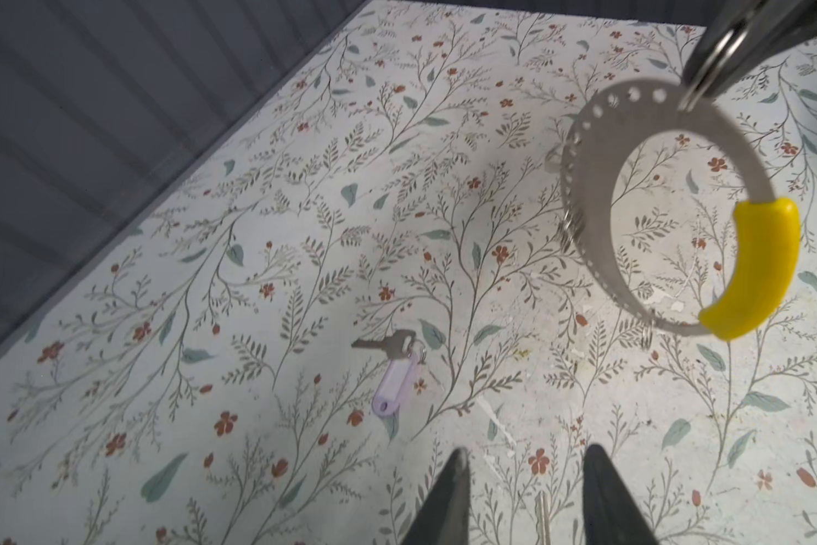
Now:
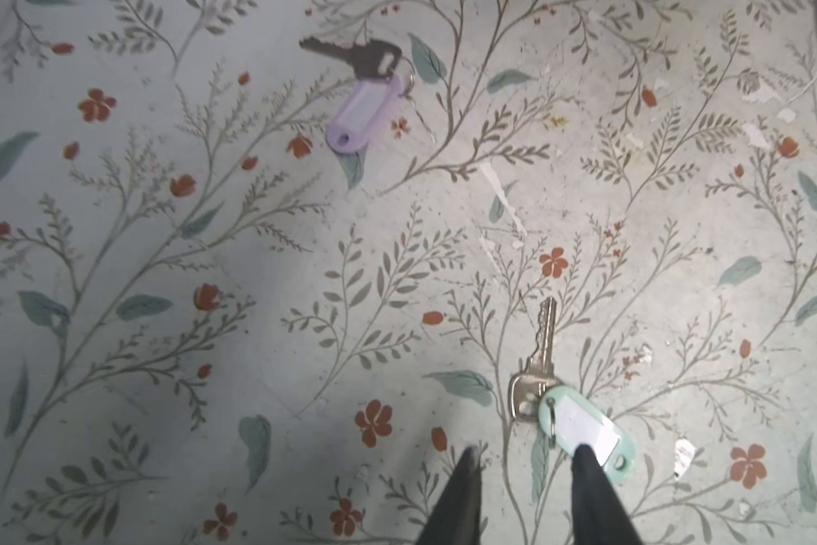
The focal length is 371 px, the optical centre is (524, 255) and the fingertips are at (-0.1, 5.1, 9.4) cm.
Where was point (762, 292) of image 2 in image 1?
[696, 446]
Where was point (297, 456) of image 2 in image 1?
out of view
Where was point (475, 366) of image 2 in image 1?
out of view
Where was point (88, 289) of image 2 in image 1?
out of view
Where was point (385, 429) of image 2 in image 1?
out of view
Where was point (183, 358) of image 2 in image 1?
out of view
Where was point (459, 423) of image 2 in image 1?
out of view
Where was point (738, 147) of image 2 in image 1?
[650, 338]
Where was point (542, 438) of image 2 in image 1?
out of view
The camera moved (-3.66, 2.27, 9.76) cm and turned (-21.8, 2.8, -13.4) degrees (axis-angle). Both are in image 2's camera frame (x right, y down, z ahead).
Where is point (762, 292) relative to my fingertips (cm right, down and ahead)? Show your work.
Same point in image 1: (696, 446)
Lens distortion: small
Corrected for the turn = (696, 446) rotated by (21.8, -2.8, 13.4) degrees = (629, 316)
Disparity in x = 629 - 762 = -133 px
Pixels from centre = 629 - 524 = 105 px
Depth = (focal length * move right - pixels from centre * move ahead) / disparity = (371 * (-3.66) - 105 * 9.76) / (-133) = (-1357.86 - 1024.8) / (-133) = -2382.66 / (-133) = 17.9 cm
Right of the camera = (x - centre x) * depth / focal length = (762 - 524) * 17.9 / 371 = 11.5 cm
Down from the camera = (y - centre y) * depth / focal length = (292 - 255) * 17.9 / 371 = 1.8 cm
From the fingertips = (right, down, depth) - fingertips = (11.5, 1.8, 17.9) - (-0.1, 5.1, 9.4) = (11.6, -3.3, 8.5) cm
Between the fingers? no
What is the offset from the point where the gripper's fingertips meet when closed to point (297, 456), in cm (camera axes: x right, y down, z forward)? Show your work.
Same point in image 1: out of view, so can't triangulate
Depth: about 15.8 cm
Right of the camera: about -9.7 cm
Down from the camera: about 8.0 cm
From the fingertips = (right, down, depth) - fingertips = (-9.7, 8.0, 15.8) - (-0.1, 5.1, 9.4) = (-9.6, 2.9, 6.4) cm
Between the fingers? no
